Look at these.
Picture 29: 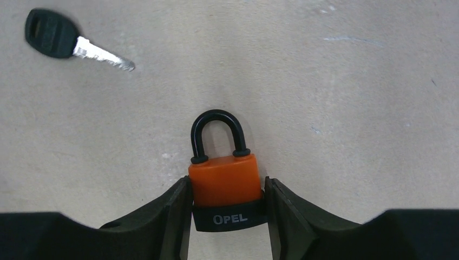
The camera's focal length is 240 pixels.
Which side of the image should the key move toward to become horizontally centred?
right
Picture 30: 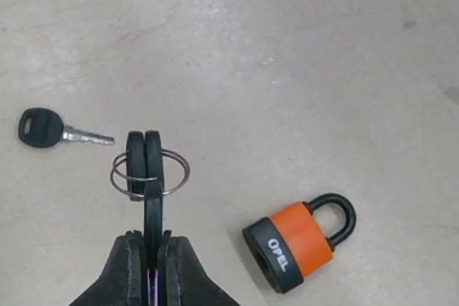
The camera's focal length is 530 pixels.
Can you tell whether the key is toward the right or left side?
left
